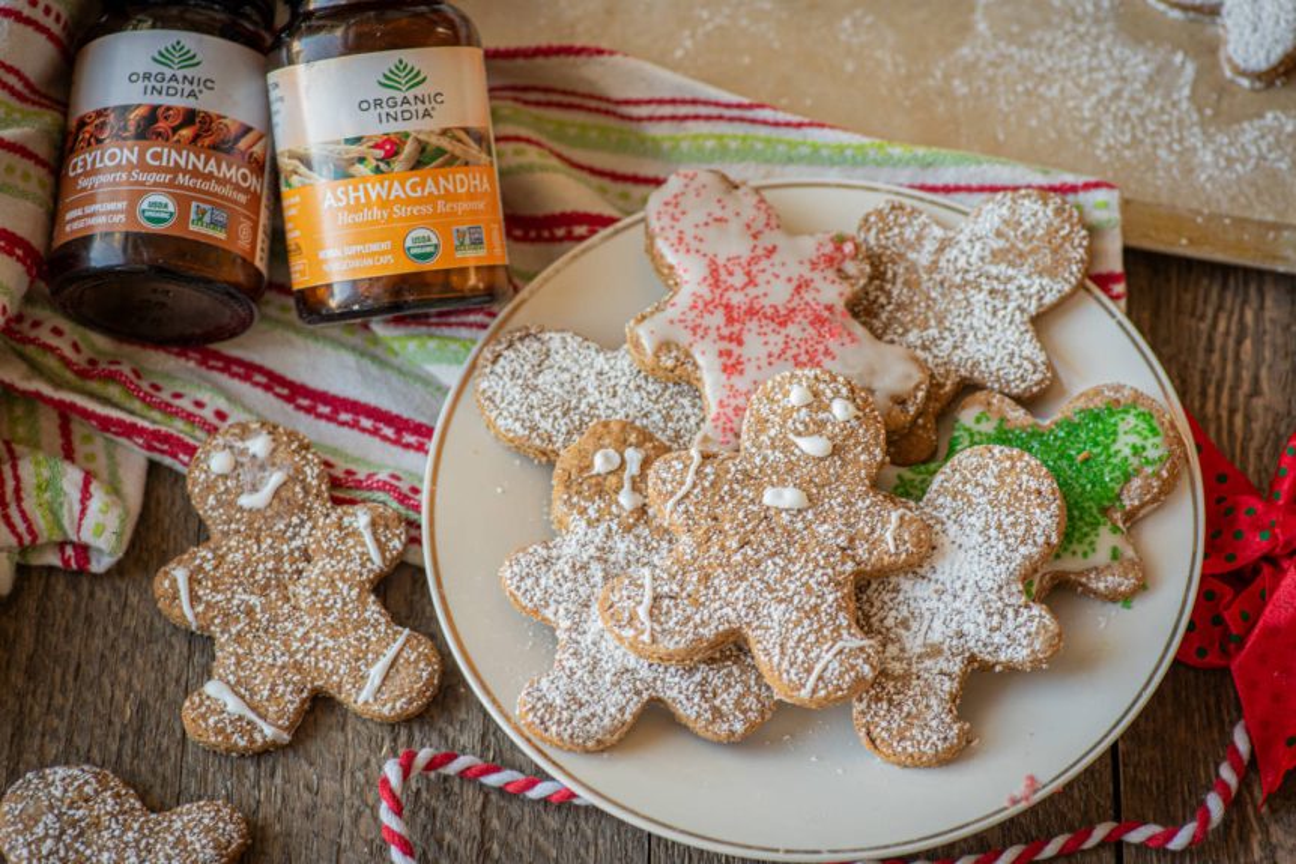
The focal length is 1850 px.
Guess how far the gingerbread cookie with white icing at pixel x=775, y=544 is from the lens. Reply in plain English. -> The z-distance from the camera to the gingerbread cookie with white icing at pixel x=775, y=544 is 487mm.
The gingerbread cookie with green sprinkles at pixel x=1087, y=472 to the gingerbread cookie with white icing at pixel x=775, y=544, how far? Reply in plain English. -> The direct distance between the gingerbread cookie with green sprinkles at pixel x=1087, y=472 and the gingerbread cookie with white icing at pixel x=775, y=544 works out to 93mm.
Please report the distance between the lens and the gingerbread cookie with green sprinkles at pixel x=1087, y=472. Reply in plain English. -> Seen from the camera, the gingerbread cookie with green sprinkles at pixel x=1087, y=472 lies at a depth of 511mm.
